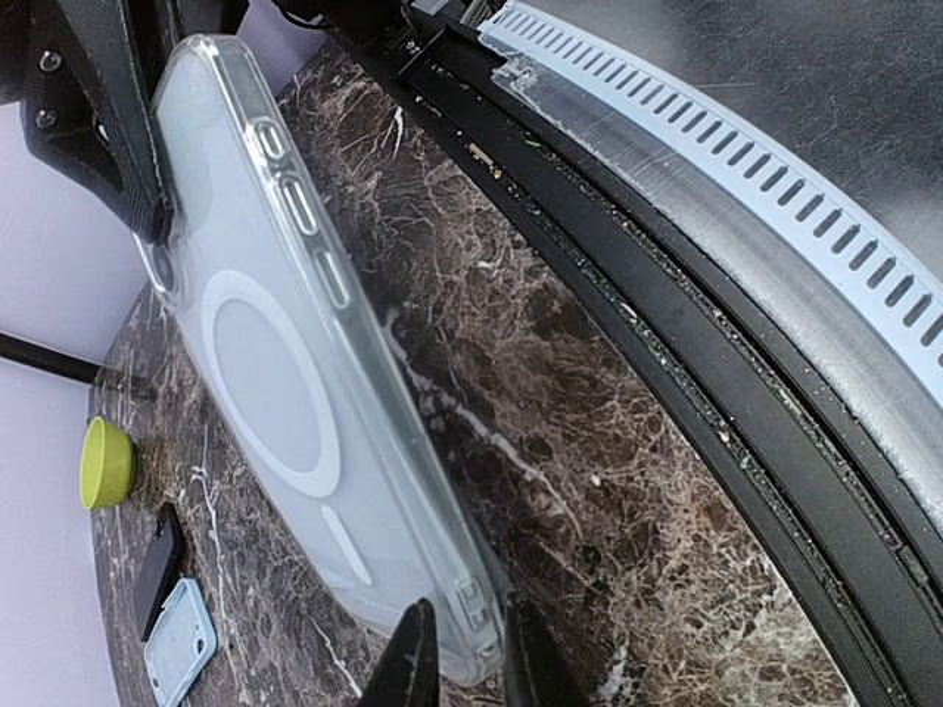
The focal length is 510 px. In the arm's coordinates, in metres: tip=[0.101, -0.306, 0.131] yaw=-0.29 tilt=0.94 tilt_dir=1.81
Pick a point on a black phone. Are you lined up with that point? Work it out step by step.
Black phone: pixel (165, 551)
Where the gripper would land if lowered straight down: (471, 622)
Offset right in the image ~ -0.400 m
Offset up in the image ~ -0.015 m (measured parallel to the ground, though from here the point appears above the landing spot)
Image right, in the arm's axes = (cos(yaw), sin(yaw)) = (cos(-0.29), sin(-0.29)) = (0.958, -0.286)
Image up, in the arm's axes = (-sin(yaw), cos(yaw)) = (0.286, 0.958)
Move = offset right * image right + offset up * image up = -0.400 * (0.958, -0.286) + (-0.015) * (0.286, 0.958) = (-0.387, 0.100) m
Target = tip + move = (0.101, -0.306) + (-0.387, 0.100) = (-0.286, -0.206) m
Length of the move = sqrt((-0.387)**2 + 0.100**2) = 0.400 m
Lined up (within 0.02 m)? 0.400 >= 0.02, so no
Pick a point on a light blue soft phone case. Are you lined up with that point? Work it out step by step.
Light blue soft phone case: pixel (181, 647)
Where the gripper would land if lowered straight down: (471, 622)
Offset right in the image ~ -0.391 m
Offset up in the image ~ -0.104 m
Image right, in the arm's axes = (cos(yaw), sin(yaw)) = (cos(-0.29), sin(-0.29)) = (0.958, -0.286)
Image up, in the arm's axes = (-sin(yaw), cos(yaw)) = (0.286, 0.958)
Move = offset right * image right + offset up * image up = -0.391 * (0.958, -0.286) + (-0.104) * (0.286, 0.958) = (-0.404, 0.012) m
Target = tip + move = (0.101, -0.306) + (-0.404, 0.012) = (-0.303, -0.294) m
Length of the move = sqrt((-0.404)**2 + 0.012**2) = 0.404 m
Lined up (within 0.02 m)? 0.404 >= 0.02, so no
